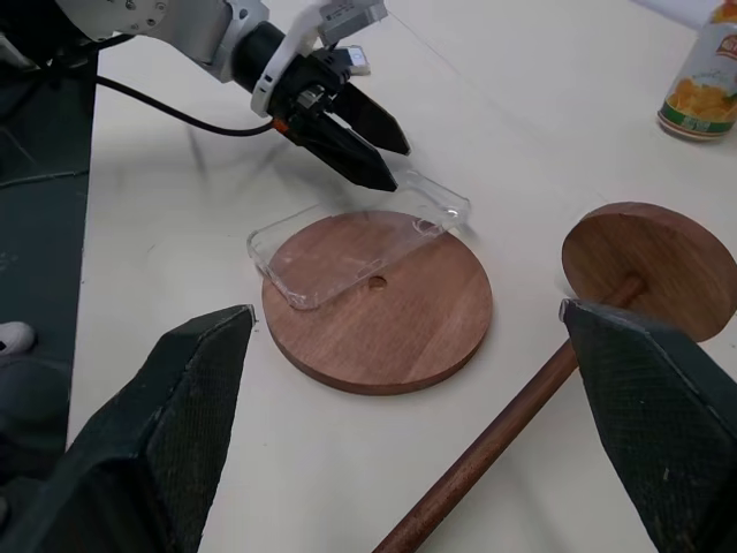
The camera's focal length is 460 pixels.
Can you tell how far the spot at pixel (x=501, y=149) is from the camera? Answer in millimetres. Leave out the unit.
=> 405
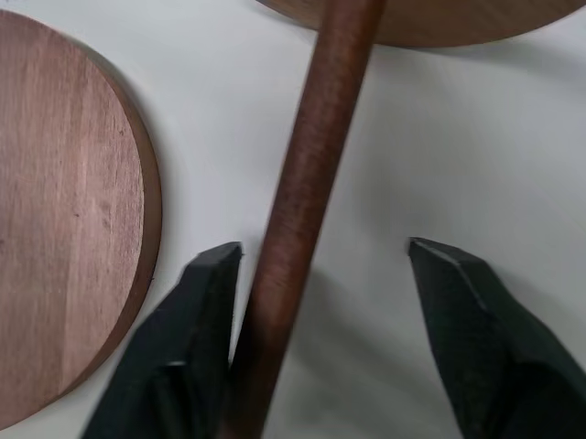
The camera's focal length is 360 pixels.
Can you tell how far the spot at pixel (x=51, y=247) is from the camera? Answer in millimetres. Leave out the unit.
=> 118
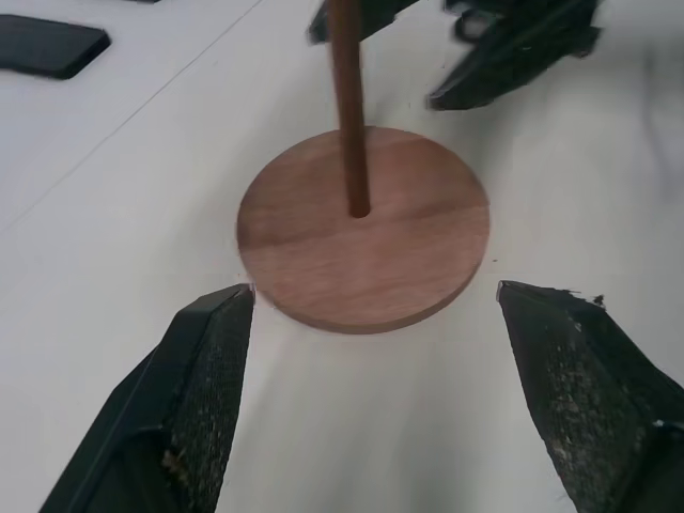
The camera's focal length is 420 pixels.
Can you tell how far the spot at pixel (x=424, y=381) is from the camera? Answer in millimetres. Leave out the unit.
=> 187
